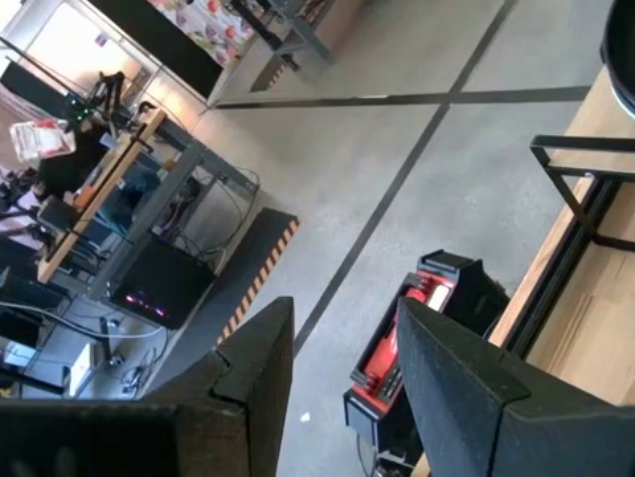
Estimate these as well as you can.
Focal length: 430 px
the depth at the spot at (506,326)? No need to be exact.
Roughly 0.46 metres.
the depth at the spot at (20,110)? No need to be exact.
Roughly 3.21 metres.
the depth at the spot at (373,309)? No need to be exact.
Roughly 1.83 metres.
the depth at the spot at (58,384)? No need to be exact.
Roughly 3.58 metres.
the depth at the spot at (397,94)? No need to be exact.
Roughly 2.57 metres.
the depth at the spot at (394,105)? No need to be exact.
Roughly 2.53 metres.
